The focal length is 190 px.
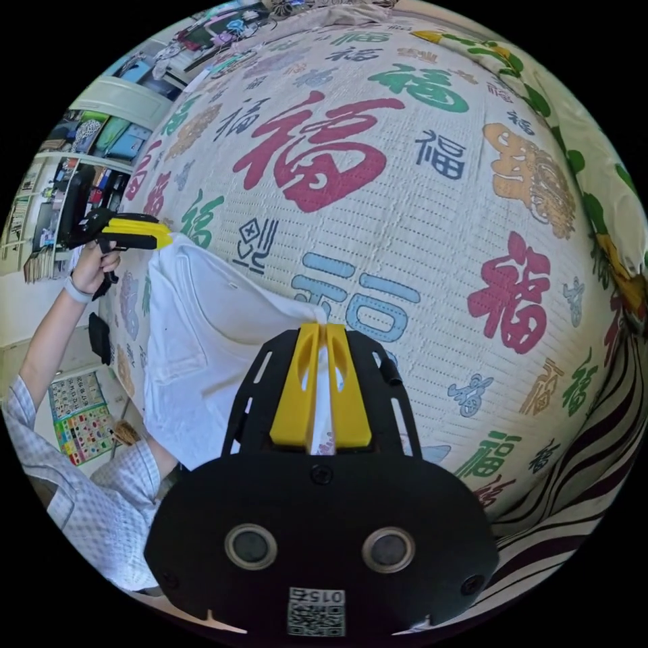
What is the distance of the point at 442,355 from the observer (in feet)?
0.53

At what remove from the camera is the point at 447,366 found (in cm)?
16.1

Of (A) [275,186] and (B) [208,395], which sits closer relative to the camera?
(A) [275,186]

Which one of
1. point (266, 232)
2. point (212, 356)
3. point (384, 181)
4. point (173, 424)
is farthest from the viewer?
point (173, 424)

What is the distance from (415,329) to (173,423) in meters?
0.53

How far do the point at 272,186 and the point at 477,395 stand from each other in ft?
1.06

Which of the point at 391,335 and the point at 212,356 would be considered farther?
the point at 212,356

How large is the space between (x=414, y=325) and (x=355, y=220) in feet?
0.37

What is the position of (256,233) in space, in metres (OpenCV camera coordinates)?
(-0.074, -0.107, 0.191)

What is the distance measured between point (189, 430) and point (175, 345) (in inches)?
7.74

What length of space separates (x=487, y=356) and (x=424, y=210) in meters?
0.16

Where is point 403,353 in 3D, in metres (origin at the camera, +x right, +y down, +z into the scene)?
(0.079, 0.024, 0.172)

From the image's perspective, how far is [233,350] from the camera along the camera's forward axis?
22.9 centimetres

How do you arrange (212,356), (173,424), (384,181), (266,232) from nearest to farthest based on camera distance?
(384,181) < (266,232) < (212,356) < (173,424)

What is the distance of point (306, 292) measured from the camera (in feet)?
0.62

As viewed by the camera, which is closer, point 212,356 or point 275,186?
point 275,186

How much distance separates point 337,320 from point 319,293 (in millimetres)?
32

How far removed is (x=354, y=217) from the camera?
0.16 metres

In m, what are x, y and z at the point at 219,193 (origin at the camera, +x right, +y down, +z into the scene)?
(-0.142, -0.185, 0.198)

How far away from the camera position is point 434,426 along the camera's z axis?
0.17 m

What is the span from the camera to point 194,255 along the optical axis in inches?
8.53

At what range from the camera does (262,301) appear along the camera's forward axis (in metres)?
0.20

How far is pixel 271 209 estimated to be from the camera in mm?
181
